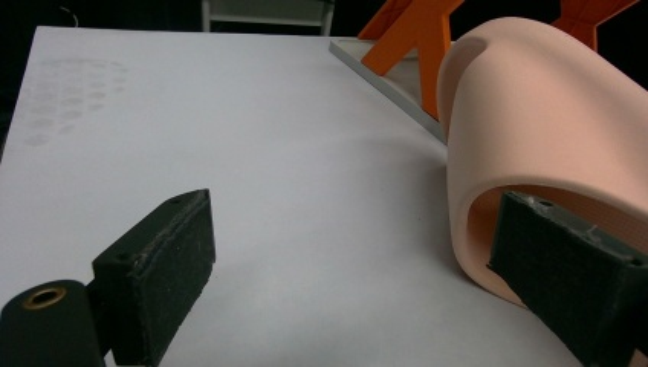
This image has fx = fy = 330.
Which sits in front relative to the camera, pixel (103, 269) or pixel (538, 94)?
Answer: Closer: pixel (103, 269)
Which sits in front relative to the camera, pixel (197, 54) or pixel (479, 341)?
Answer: Closer: pixel (479, 341)
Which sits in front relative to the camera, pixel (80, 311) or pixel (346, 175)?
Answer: Closer: pixel (80, 311)
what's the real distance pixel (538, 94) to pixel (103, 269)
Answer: approx 0.168m
